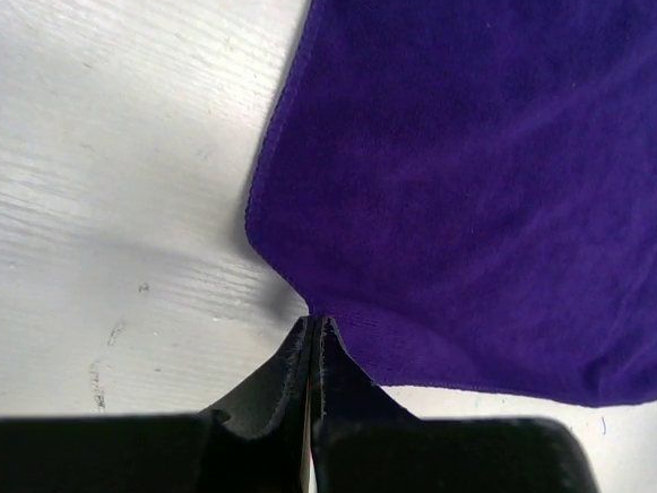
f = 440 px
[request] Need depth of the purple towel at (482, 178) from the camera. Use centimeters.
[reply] 23.6 cm.
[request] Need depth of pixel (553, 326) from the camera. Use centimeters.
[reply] 29.6 cm.
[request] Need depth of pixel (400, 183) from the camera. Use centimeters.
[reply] 22.0 cm.
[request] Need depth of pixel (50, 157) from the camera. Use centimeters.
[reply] 15.8 cm.
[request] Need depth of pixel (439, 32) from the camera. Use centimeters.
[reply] 20.0 cm.
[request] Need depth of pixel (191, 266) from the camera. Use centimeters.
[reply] 18.9 cm.
